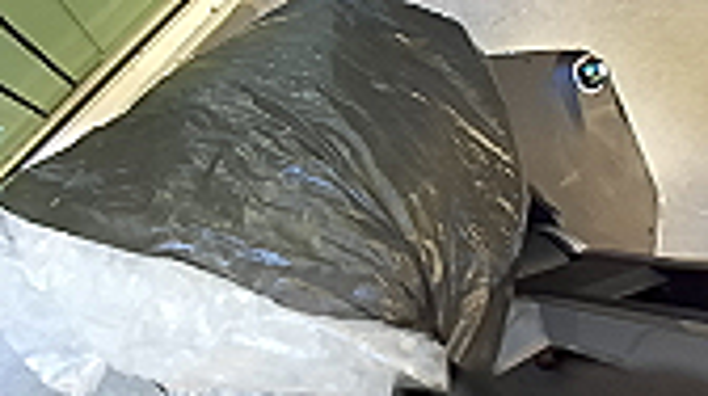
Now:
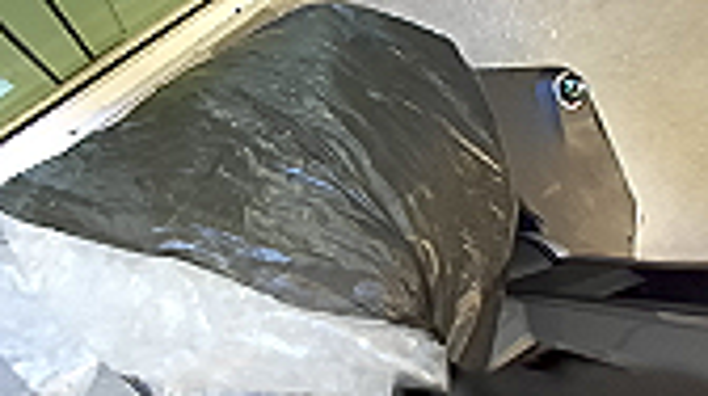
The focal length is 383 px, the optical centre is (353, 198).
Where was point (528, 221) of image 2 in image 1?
[545, 213]
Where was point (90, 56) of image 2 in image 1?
[72, 83]
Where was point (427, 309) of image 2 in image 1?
on the gripper
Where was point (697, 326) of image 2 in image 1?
out of view
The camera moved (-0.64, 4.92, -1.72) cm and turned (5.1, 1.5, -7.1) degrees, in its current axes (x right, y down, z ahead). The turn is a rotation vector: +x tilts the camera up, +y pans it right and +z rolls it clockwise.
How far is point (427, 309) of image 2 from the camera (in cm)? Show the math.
Match in image 1: it moves with the camera, so can't triangulate
Depth by eye ~ 13.6 cm
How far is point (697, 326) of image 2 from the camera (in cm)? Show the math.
Match in image 1: out of view, so can't triangulate
Depth by eye ~ 22.5 cm
